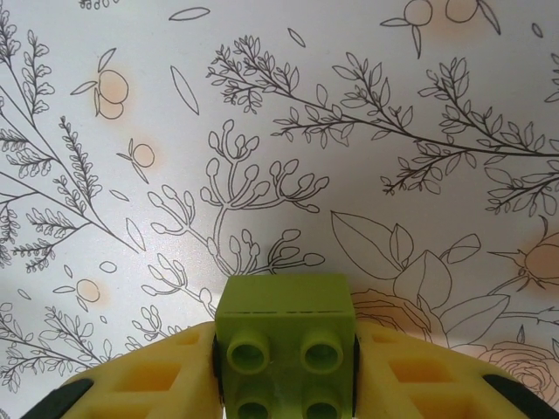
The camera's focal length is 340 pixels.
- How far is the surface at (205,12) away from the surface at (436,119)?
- 6.3 centimetres
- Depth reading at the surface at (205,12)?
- 8.5 centimetres
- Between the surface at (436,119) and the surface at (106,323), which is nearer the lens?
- the surface at (436,119)
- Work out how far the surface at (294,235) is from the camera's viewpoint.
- 9.8 centimetres
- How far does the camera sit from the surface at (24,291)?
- 12.4 centimetres
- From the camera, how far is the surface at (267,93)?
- 8.8 centimetres
